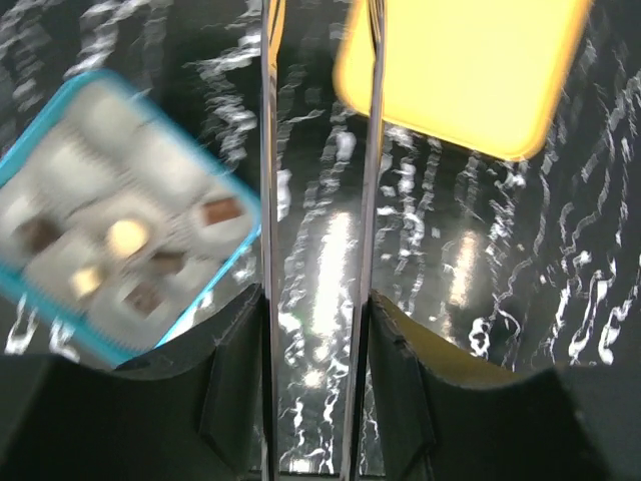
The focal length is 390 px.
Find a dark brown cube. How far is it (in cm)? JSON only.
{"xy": [216, 210], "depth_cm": 36.6}
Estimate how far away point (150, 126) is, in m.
0.325
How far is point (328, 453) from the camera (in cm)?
44.0
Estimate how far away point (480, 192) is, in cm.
41.4
